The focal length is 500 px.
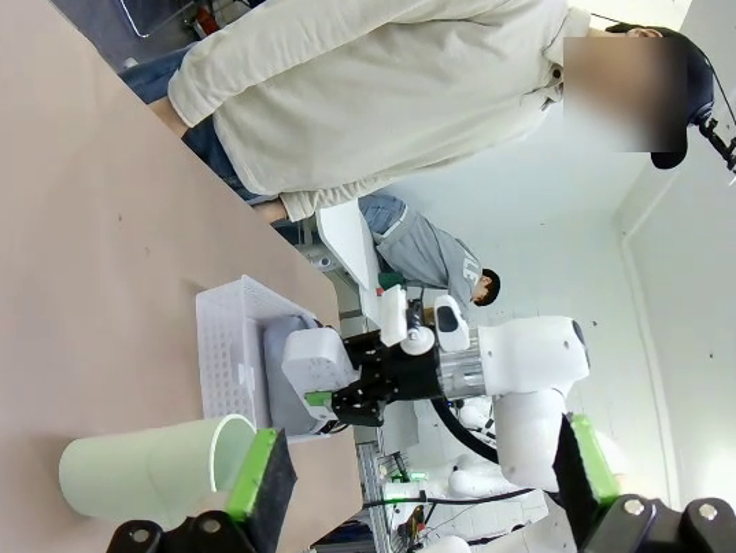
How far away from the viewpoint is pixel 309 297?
1054mm

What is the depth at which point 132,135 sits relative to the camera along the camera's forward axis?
518 mm

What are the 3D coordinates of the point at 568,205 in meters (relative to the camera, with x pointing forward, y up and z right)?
(3.403, 0.524, 1.457)

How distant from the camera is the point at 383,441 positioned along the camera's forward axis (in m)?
2.02

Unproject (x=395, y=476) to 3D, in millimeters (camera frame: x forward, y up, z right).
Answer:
(2195, -936, 123)

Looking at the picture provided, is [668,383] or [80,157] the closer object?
[80,157]

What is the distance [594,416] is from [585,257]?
46.77 inches

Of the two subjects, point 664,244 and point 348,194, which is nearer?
point 348,194

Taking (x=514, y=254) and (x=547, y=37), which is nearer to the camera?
(x=547, y=37)

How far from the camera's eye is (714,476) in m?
2.25

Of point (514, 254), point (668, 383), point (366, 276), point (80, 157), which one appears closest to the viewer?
point (80, 157)

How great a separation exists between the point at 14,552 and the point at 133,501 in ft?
0.35

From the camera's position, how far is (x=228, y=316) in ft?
1.91

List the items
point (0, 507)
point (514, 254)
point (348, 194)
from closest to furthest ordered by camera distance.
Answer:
point (0, 507) → point (348, 194) → point (514, 254)

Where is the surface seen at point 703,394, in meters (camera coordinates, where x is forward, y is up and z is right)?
(2.392, -0.691, 1.966)

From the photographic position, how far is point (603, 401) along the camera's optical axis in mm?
3138

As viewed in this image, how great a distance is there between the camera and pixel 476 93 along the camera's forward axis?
724 mm

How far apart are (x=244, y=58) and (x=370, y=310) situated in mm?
1534

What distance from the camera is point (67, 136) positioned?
40.5 centimetres

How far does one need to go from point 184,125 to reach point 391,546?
6.085 feet

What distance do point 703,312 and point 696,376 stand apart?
0.43m

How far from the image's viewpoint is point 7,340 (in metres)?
0.30

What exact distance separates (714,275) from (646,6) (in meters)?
1.45
